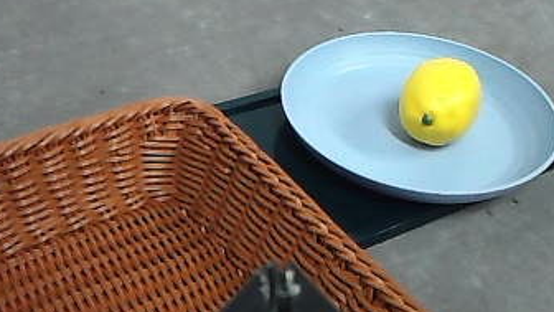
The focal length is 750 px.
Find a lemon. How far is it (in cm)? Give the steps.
Pixel: (441, 96)
Endpoints: (441, 58), (441, 144)
Span in pixels = 144 − 58 = 86 px
True span ≈ 6.1 cm
Depth = focal length × true span ÷ span in pixels = 750 × 6.1 ÷ 86 = 53.2 cm
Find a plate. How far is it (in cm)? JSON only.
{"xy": [342, 88], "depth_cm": 58.1}
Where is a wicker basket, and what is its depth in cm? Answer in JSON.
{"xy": [60, 256], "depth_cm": 42.0}
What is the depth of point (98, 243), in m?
0.431
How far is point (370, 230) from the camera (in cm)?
46.3
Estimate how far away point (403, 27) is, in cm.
68.7
